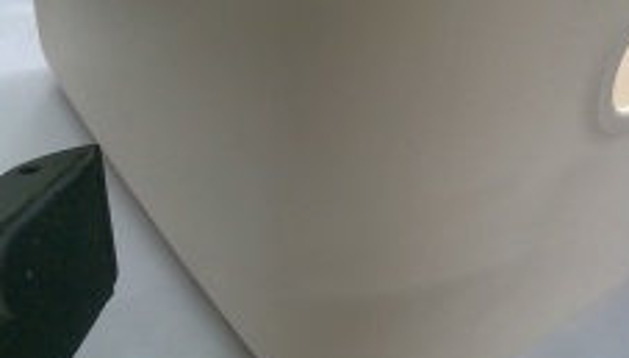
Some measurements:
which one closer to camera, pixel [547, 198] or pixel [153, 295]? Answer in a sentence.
Looking at pixel [547, 198] and pixel [153, 295], the camera sits closer to pixel [547, 198].
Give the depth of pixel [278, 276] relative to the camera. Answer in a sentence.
From the lens, pixel [278, 276] is about 0.132 m away.
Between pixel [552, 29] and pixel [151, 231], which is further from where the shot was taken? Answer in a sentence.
Ranking pixel [151, 231] and pixel [552, 29] by depth, the farther comes out as pixel [151, 231].
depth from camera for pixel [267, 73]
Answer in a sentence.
The depth of pixel [267, 73] is 0.106 m.
